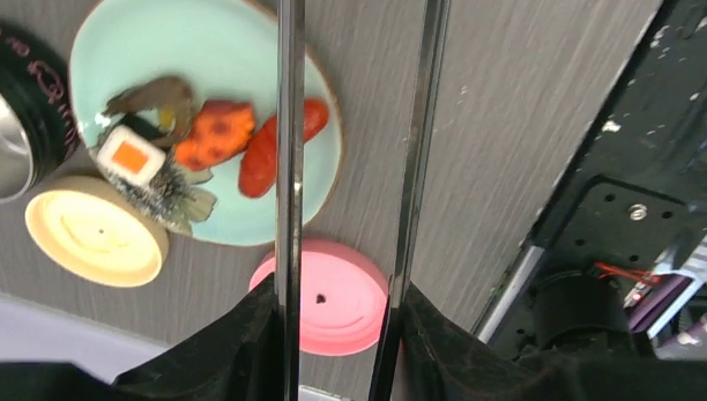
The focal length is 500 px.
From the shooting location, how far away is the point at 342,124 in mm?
351

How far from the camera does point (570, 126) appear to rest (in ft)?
1.064

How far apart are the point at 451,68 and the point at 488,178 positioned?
3.30 inches

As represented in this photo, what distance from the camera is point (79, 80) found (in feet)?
1.116

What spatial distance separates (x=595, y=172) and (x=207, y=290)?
1.131ft

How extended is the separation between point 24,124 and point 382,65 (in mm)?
232

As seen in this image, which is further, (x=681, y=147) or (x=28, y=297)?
(x=28, y=297)

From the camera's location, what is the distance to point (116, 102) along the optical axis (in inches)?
13.72

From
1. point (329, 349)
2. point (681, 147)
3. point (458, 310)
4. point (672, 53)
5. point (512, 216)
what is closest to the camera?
point (672, 53)

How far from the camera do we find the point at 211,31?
0.317 meters

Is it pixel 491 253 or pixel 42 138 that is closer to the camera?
pixel 42 138

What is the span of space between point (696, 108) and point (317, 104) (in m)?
0.229

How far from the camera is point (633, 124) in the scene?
0.316 metres

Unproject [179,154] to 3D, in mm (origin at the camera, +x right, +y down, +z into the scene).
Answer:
(-124, -33, 355)

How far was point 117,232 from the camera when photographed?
428mm

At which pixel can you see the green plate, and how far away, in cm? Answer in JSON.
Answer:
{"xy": [191, 45], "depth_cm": 32.6}

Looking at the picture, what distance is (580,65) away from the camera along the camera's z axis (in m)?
0.304

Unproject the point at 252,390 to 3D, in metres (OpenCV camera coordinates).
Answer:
(-0.019, 0.035, 0.091)
